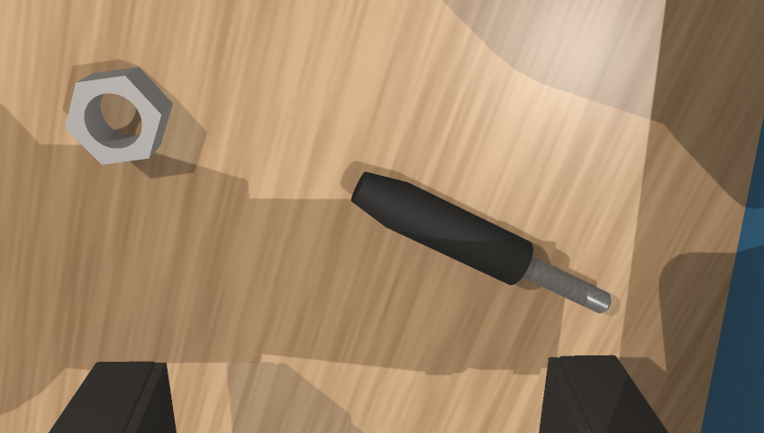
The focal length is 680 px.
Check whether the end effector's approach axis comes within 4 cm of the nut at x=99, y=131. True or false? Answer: False.
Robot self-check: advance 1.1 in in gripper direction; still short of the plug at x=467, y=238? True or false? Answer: False.
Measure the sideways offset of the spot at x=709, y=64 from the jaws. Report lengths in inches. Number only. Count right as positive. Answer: 2.2
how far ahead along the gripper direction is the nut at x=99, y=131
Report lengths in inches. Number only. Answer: 0.7
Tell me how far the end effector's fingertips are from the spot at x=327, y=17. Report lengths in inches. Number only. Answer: 2.4
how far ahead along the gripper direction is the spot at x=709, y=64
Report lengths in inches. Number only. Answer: 0.8
